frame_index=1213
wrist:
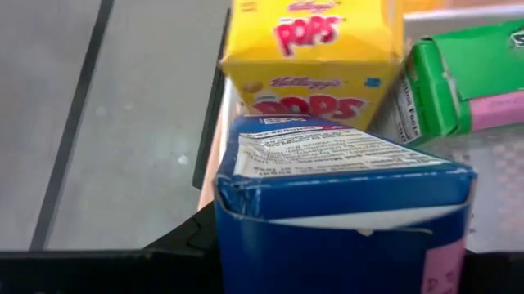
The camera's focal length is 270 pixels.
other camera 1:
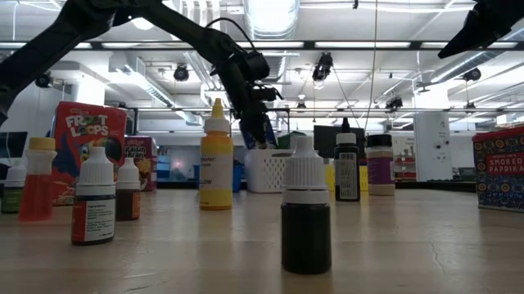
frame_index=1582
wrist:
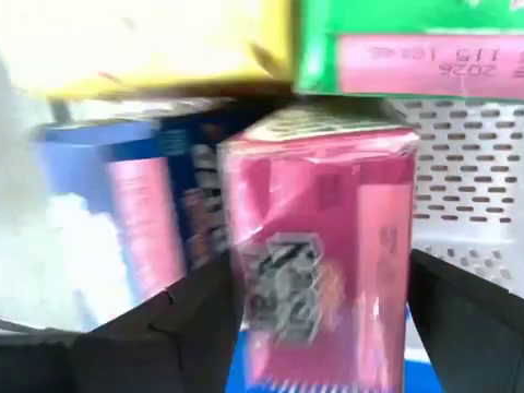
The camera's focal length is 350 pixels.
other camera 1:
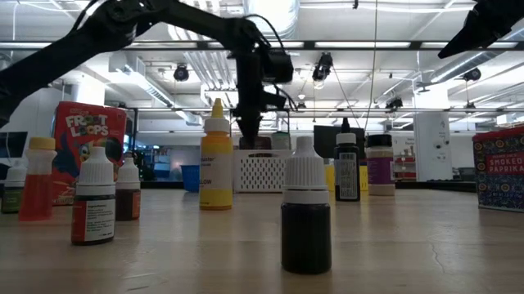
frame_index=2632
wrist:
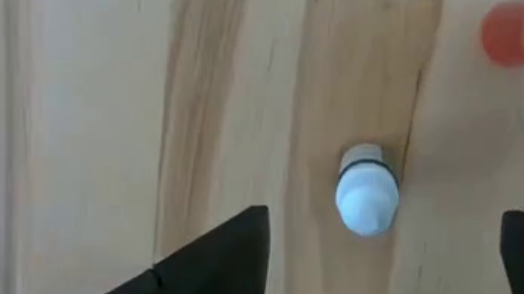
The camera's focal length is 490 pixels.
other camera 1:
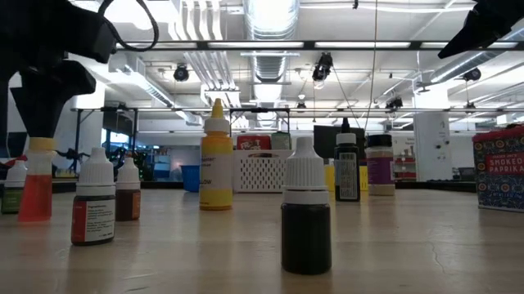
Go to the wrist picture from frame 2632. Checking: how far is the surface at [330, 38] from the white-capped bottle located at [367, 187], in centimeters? Best guess: 5.6 centimeters.
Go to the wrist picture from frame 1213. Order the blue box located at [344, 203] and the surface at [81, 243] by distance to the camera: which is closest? It's the blue box located at [344, 203].
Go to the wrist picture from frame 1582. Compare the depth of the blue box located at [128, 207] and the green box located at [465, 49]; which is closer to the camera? The green box.
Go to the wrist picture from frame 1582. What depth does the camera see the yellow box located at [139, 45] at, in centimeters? The camera is 7.8 centimeters from the yellow box located at [139, 45].
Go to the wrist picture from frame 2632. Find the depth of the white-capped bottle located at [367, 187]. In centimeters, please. 12.6 centimeters.
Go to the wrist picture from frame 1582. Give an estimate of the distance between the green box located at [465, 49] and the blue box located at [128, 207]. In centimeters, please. ~8.2 centimeters
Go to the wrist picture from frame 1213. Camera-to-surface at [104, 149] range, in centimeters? About 119.5 centimeters.
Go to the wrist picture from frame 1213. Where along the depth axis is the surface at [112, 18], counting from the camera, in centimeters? 128.4 centimeters or so.
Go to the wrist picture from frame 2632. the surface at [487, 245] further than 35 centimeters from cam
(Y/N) N
